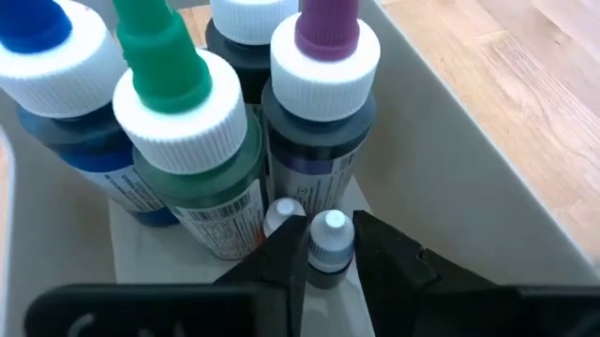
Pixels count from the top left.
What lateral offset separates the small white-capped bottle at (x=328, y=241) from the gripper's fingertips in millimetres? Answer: 2 millimeters left
